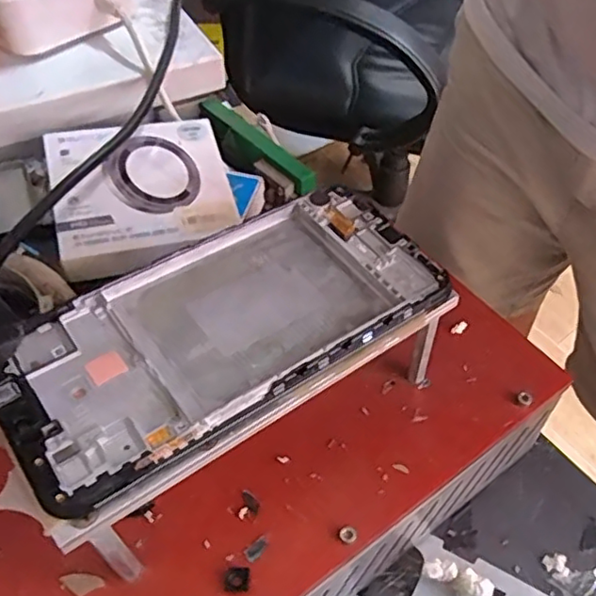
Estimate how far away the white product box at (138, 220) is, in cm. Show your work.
Endpoints: (52, 213), (230, 185)
Real span ≈ 11.2 cm
Span in the image = √((230 - 52)² + (213 - 185)²) = 180 px
Focal length ≈ 600 px
Depth = focal length · real span / span in the image = 600 · 11.2 / 180 = 37.3 cm
